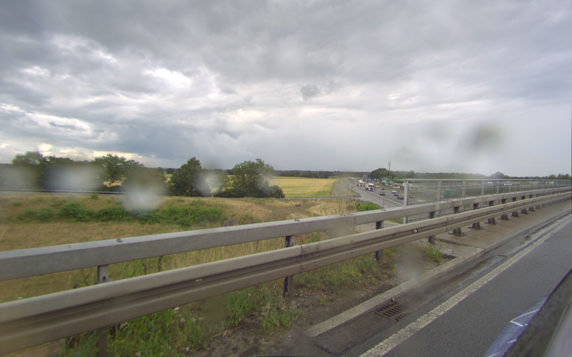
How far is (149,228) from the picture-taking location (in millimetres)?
64407

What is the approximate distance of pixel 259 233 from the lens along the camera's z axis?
5756 centimetres

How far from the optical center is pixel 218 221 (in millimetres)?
67379

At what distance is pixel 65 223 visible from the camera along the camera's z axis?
6761 cm

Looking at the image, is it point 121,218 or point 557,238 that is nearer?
point 557,238

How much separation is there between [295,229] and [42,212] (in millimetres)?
58653

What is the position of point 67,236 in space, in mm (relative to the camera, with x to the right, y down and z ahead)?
(-39971, 11053, 54975)

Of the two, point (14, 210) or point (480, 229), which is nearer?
point (480, 229)

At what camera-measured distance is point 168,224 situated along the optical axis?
225 feet

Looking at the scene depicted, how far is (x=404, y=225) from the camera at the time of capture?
739 cm

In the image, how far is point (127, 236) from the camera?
2210 inches

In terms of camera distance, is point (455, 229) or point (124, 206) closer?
point (455, 229)

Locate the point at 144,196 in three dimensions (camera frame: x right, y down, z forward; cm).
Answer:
(-3709, 545, 7971)

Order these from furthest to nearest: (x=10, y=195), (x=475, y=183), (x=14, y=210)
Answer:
(x=10, y=195), (x=14, y=210), (x=475, y=183)

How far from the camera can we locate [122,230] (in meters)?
61.9

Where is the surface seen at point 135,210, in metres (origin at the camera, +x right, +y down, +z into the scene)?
(-36.11, 8.47, 73.08)

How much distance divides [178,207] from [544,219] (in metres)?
76.0

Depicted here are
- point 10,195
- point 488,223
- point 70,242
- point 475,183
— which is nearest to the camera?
point 488,223

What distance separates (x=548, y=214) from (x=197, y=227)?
5995 centimetres

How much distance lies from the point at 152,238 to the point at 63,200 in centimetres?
3693

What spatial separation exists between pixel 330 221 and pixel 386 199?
1.99 metres

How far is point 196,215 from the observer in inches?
2819

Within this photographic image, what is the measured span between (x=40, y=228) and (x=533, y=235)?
7849 cm
